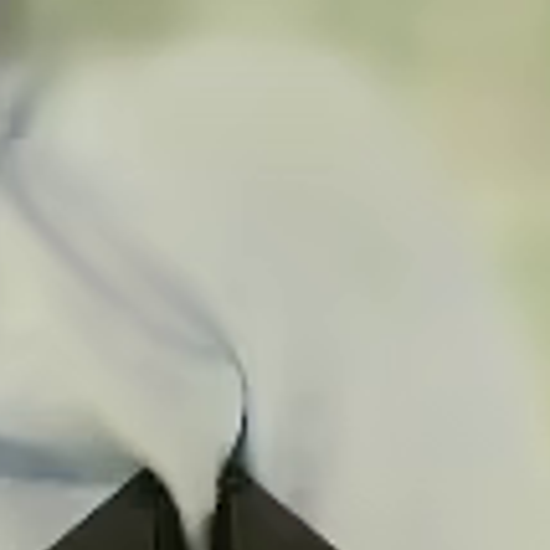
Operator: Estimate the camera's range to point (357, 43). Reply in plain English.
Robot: Measured from the camera, point (357, 43) is 0.389 m away.
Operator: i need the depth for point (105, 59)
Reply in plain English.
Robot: The distance from the camera to point (105, 59) comes out to 0.372 m.
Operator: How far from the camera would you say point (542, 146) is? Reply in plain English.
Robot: Along the camera's viewing axis, point (542, 146) is 0.405 m out.
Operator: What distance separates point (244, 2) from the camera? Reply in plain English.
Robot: The camera sees point (244, 2) at a depth of 0.377 m.
